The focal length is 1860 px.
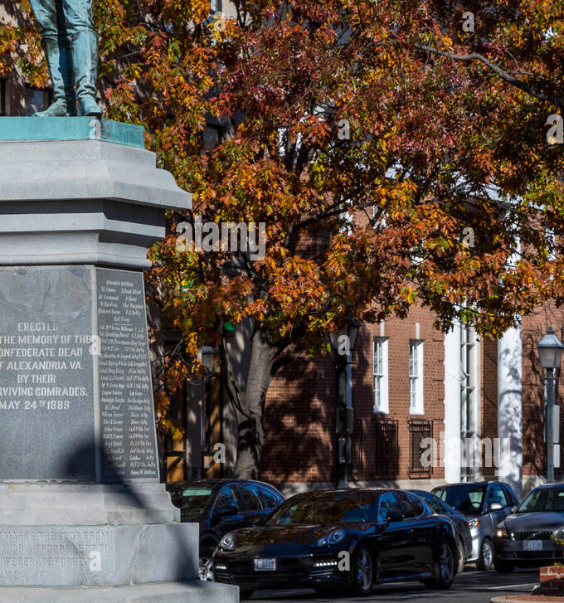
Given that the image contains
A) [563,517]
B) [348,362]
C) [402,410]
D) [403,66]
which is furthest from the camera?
[402,410]

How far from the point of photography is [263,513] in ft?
88.7

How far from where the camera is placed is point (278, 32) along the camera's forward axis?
26.9m

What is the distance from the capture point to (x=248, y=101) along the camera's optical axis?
26.7m

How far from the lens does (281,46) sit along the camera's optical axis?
26765 mm

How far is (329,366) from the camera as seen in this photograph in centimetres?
4224

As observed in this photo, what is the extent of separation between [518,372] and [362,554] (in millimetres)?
24604

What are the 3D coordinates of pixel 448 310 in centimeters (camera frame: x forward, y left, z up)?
(2773, -247, -13)

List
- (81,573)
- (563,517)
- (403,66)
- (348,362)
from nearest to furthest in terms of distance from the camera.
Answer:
(81,573) → (403,66) → (563,517) → (348,362)

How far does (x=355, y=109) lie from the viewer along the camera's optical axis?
26.0m

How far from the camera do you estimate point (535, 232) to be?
28.3 meters

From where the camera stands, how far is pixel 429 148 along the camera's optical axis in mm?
25524

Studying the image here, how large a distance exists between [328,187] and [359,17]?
254 centimetres

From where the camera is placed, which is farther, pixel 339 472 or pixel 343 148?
pixel 339 472

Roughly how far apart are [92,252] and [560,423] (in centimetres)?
4214

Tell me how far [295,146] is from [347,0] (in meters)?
2.41

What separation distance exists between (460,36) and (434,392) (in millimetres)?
20939

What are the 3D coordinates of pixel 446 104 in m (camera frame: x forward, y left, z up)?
(24.79, -2.19, 2.61)

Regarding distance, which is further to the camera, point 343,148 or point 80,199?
point 343,148

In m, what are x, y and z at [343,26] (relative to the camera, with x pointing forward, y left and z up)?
(28.62, -0.95, 4.22)

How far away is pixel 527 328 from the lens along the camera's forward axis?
50.3 meters

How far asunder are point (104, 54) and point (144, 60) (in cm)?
64

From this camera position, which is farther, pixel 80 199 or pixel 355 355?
pixel 355 355
